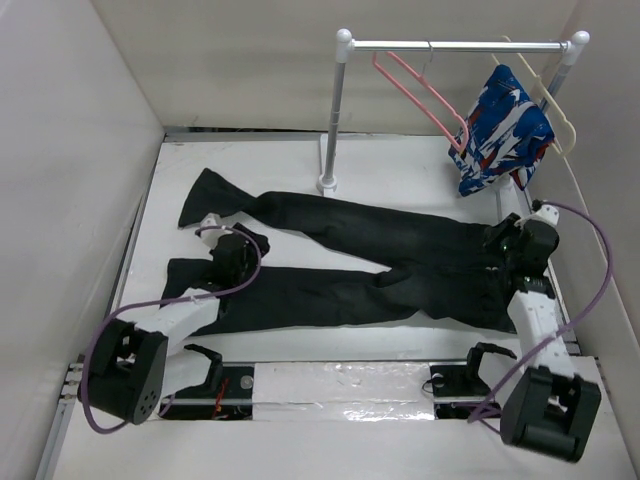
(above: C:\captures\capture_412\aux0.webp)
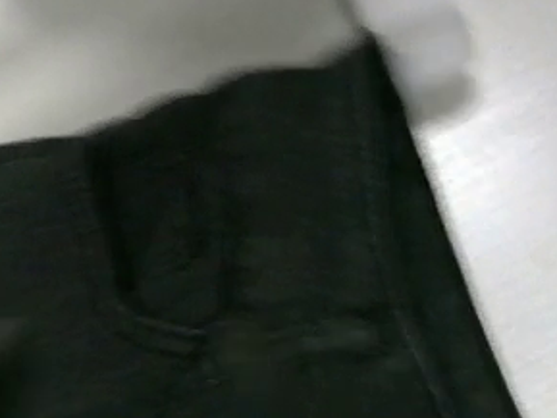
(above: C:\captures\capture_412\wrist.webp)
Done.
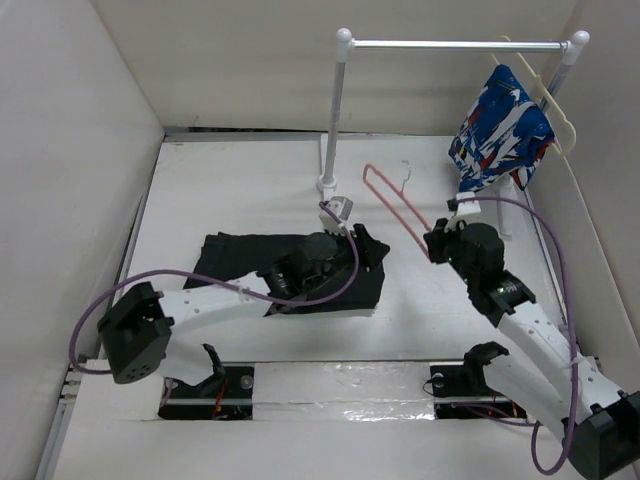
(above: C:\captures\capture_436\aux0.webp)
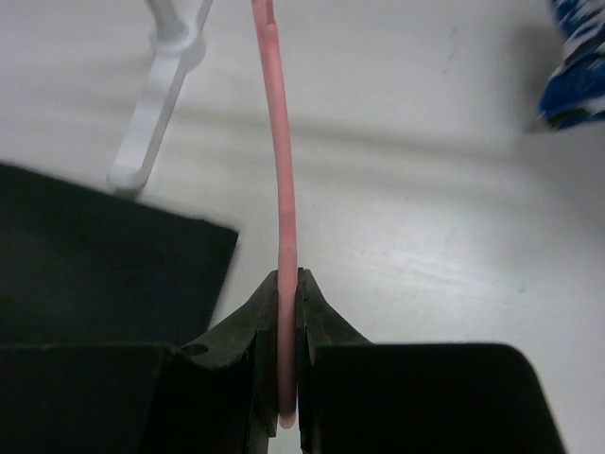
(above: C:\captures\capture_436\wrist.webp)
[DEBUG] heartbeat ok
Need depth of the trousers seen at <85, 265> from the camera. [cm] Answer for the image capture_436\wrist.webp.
31.3 centimeters
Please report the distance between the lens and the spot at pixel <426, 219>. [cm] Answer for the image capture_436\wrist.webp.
33.6 centimeters
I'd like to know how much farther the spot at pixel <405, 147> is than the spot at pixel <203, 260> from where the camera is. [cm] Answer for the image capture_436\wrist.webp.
5.4 centimeters
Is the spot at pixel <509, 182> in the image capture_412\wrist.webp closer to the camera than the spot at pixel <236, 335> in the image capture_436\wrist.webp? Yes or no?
no
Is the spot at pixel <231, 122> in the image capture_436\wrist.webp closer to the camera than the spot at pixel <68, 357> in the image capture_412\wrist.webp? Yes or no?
no
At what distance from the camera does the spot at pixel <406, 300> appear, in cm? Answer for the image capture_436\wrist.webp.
31.5 centimeters
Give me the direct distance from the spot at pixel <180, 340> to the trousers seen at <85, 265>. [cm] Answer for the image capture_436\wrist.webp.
10.8 centimeters
